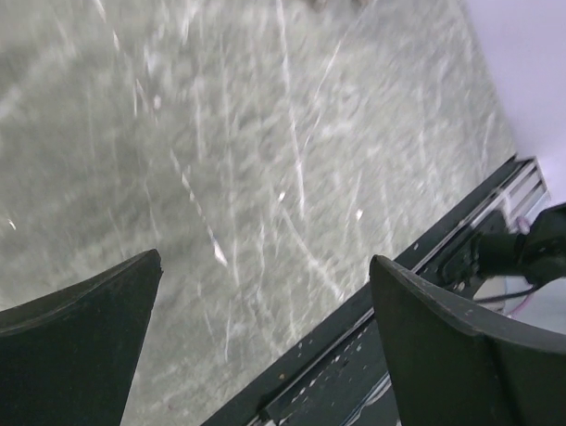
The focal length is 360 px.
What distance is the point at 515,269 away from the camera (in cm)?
47.8

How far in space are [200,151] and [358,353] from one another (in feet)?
0.878

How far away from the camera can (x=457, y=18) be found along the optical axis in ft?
1.989

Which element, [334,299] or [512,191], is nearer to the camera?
[334,299]

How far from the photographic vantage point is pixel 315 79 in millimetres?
410

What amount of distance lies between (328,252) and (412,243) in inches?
5.72

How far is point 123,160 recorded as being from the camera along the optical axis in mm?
285

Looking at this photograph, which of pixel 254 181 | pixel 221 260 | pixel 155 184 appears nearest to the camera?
pixel 155 184

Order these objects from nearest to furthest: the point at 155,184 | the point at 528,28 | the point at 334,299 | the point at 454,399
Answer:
the point at 454,399 → the point at 155,184 → the point at 334,299 → the point at 528,28

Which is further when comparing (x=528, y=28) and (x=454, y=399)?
(x=528, y=28)

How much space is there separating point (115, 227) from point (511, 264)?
18.97 inches

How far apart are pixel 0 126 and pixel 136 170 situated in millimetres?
92

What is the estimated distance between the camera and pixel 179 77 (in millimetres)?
320

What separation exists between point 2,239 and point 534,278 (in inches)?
21.54

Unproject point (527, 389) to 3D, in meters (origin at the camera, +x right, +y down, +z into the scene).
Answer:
(0.038, 0.027, 0.056)

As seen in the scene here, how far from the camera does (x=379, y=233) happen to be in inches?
17.14

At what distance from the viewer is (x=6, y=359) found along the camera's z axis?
0.066 m

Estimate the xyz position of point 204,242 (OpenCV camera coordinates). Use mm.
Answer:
(-68, 26, 314)

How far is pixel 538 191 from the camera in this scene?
69.2 centimetres

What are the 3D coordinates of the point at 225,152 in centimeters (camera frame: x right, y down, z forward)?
(-5.3, -5.6, 33.6)

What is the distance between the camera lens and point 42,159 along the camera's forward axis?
254 millimetres

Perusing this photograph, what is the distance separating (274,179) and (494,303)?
0.416 meters

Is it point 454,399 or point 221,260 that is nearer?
point 454,399
